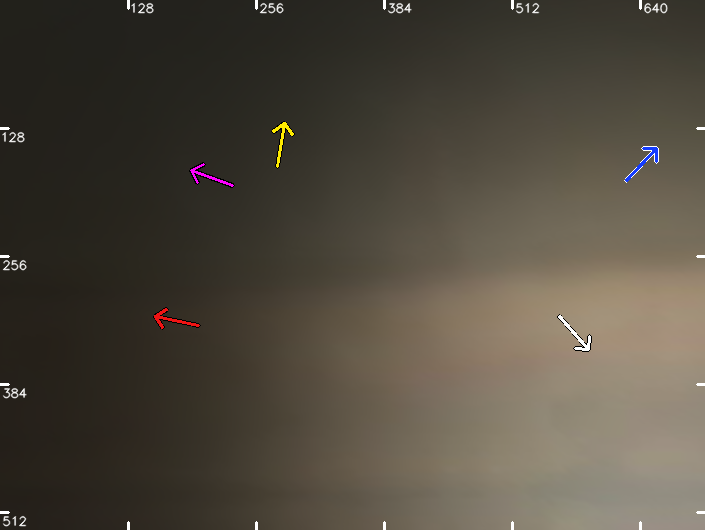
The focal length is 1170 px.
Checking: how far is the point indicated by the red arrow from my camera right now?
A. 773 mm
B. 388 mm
A
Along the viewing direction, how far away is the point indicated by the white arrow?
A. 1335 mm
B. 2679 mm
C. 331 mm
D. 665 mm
D
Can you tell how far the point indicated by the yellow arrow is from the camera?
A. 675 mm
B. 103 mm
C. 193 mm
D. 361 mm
A
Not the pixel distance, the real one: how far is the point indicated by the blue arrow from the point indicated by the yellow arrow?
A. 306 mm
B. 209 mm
B
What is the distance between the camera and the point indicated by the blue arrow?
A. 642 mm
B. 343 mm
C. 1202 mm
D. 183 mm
A
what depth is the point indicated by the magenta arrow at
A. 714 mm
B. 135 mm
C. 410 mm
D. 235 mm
A
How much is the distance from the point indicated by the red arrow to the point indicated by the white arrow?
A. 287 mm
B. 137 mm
A
